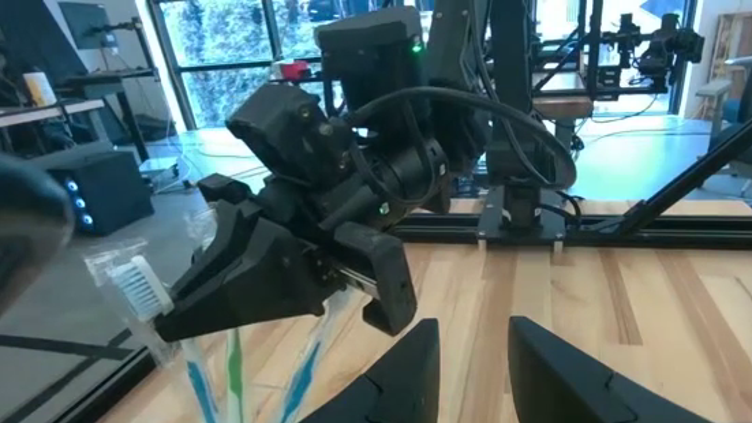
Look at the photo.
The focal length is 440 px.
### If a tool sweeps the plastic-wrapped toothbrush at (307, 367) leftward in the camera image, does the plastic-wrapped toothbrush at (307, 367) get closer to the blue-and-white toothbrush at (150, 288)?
yes

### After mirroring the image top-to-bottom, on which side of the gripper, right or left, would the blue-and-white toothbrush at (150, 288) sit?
left

